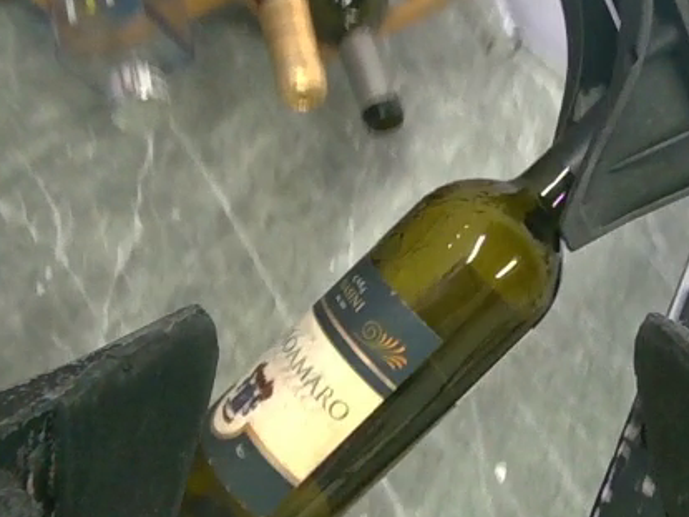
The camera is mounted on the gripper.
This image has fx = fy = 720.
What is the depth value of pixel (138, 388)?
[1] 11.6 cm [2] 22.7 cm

1

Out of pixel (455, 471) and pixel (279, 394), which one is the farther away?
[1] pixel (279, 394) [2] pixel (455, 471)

2

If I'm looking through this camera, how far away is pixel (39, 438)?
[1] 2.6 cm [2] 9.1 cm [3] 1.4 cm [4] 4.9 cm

2

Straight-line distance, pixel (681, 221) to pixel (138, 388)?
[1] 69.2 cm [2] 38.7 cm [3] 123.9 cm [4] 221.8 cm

1

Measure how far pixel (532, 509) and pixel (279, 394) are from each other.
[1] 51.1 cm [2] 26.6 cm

2

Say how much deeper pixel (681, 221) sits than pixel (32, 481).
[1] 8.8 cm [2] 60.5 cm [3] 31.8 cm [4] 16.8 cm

2

